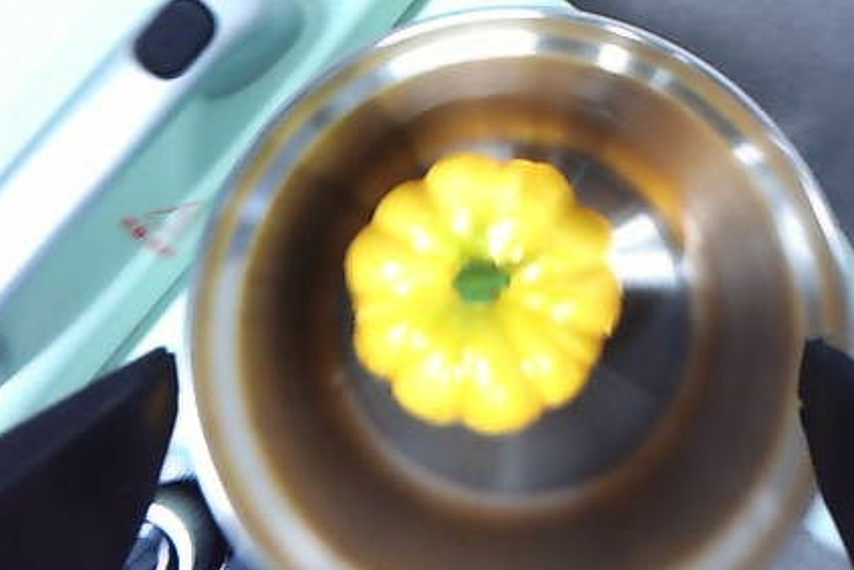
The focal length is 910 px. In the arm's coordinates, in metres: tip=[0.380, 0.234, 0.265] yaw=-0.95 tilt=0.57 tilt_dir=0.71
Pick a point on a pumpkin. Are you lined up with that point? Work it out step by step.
Pumpkin: at (482, 291)
Going straight down, the gripper lands at: (511, 357)
Error right in the image: about -0.009 m
Error up in the image: about 0.017 m
Image right, in the arm's axes = (cos(yaw), sin(yaw)) = (cos(-0.95), sin(-0.95)) = (0.582, -0.813)
Image up, in the arm's axes = (-sin(yaw), cos(yaw)) = (0.813, 0.582)
Move = error right * image right + error up * image up = -0.009 * (0.582, -0.813) + 0.017 * (0.813, 0.582) = (0.009, 0.017) m
Target = tip + move = (0.380, 0.234) + (0.009, 0.017) = (0.389, 0.251) m
Distance to move = sqrt(0.009^2 + 0.017^2) = 0.019 m
Lined up (within 0.02 m)? 0.019 < 0.02, so yes
